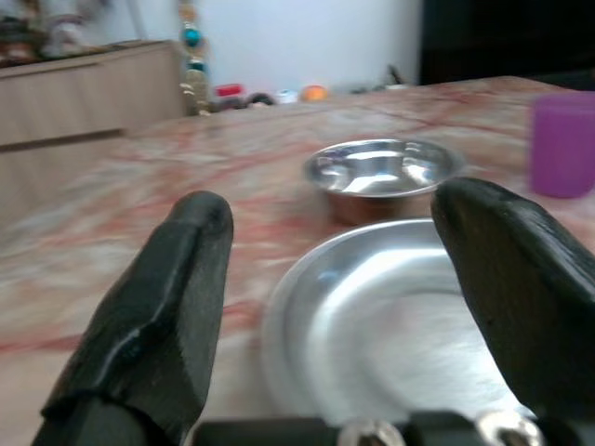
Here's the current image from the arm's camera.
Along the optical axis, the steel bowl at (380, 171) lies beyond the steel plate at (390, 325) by six inches.
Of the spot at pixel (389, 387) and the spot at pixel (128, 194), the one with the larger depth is the spot at pixel (128, 194).
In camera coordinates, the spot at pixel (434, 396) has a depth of seven inches.
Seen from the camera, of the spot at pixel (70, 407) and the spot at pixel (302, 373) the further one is the spot at pixel (302, 373).
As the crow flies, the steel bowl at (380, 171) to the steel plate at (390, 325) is eight inches.
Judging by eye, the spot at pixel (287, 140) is twenty-five inches from the camera.
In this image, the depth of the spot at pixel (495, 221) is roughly three inches.
